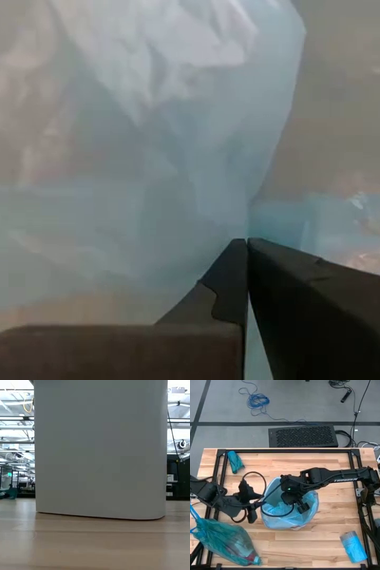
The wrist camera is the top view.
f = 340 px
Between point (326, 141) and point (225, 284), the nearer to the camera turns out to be point (225, 284).
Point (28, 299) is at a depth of 12.8 cm.
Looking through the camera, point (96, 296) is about 12.7 cm away.
